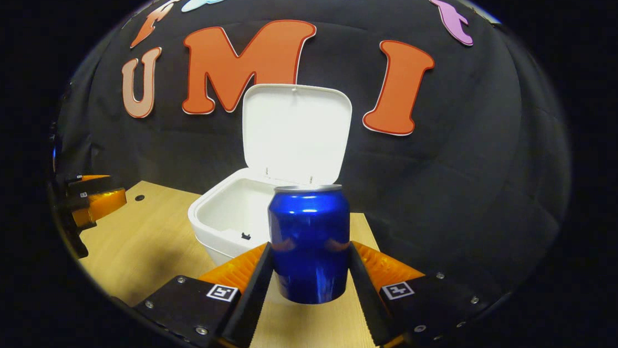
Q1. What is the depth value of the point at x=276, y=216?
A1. 11.0 centimetres

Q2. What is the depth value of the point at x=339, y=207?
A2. 11.2 centimetres

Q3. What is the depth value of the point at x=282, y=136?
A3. 34.9 centimetres

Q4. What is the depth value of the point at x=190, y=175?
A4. 49.2 centimetres

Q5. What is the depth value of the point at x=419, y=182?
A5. 49.1 centimetres

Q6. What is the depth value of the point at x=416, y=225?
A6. 54.4 centimetres

